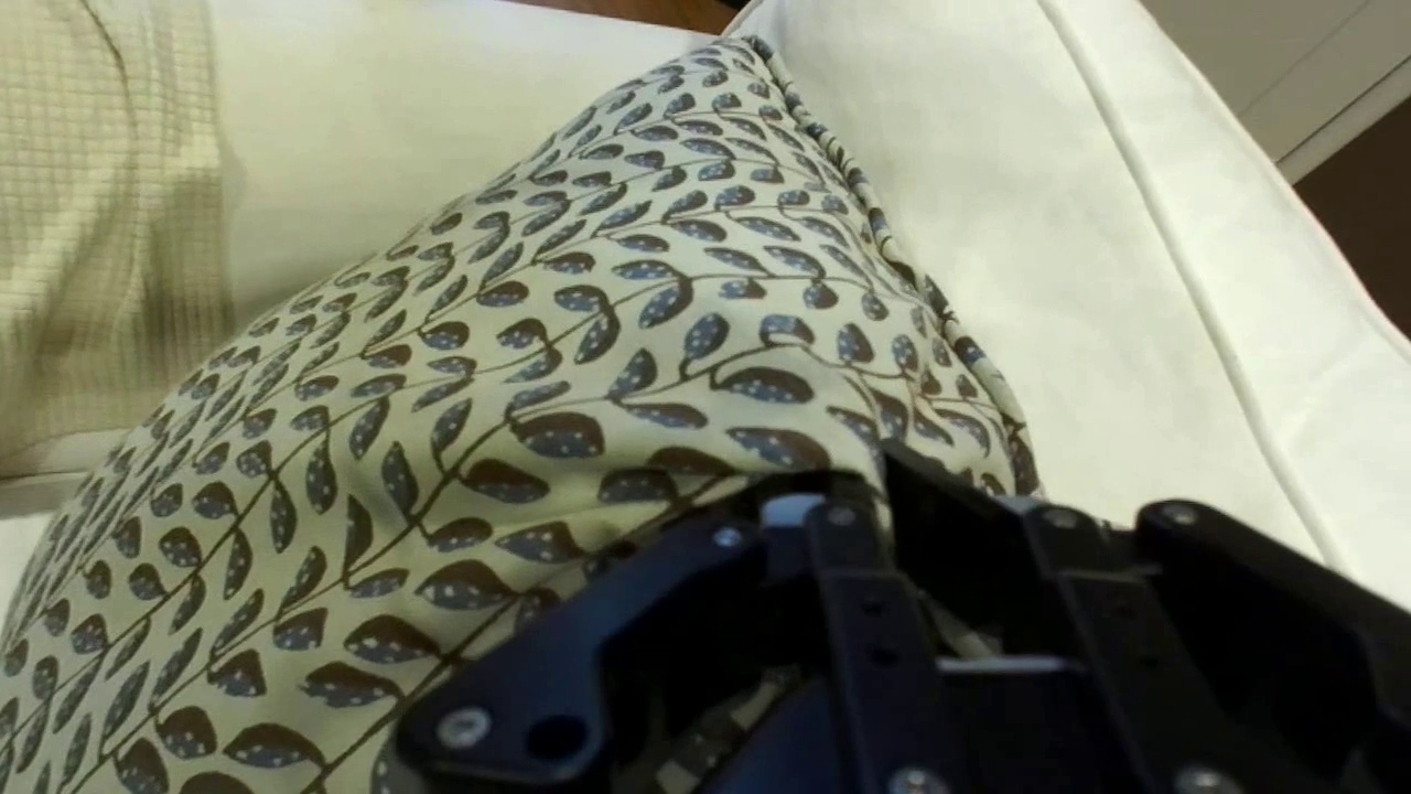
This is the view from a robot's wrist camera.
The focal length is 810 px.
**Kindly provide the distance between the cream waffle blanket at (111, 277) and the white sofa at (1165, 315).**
About 0.492 m, straight-line.

